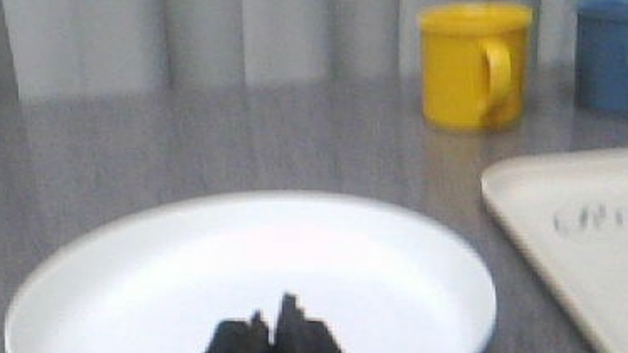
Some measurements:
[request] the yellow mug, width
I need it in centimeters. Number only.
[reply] 6.8
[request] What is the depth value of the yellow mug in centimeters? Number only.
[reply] 54.2
